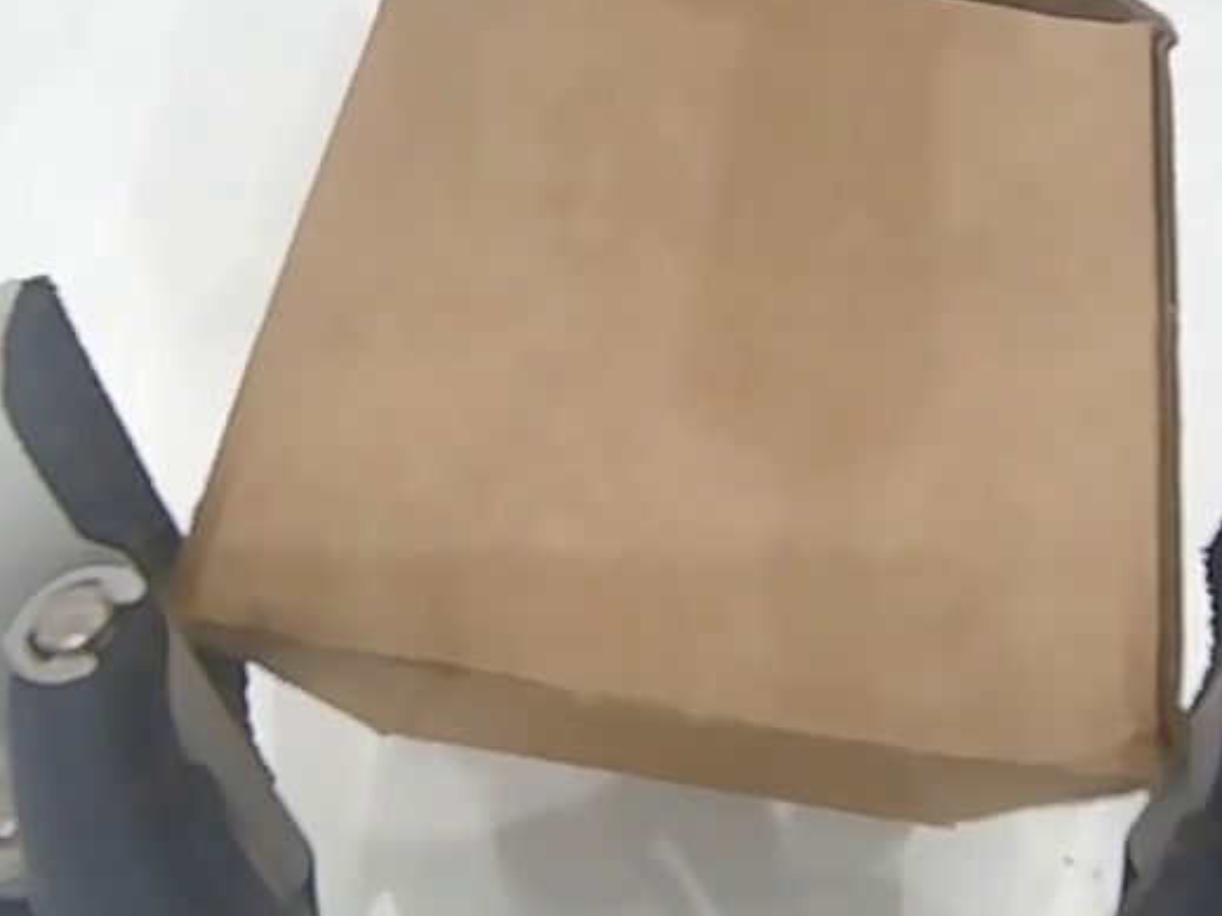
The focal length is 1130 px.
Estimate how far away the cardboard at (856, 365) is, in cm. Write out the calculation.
Physical size ≈ 8.4 cm
Edge pixels: (301, 220), (1173, 448)
Size in the image = √((1173 - 301)² + (448 - 220)²) = 901 px
Depth = focal length × physical size / size in the image = 1130 × 8.4 / 901 = 10.5 cm
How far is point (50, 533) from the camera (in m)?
0.086
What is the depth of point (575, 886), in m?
0.152
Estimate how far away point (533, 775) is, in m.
0.159
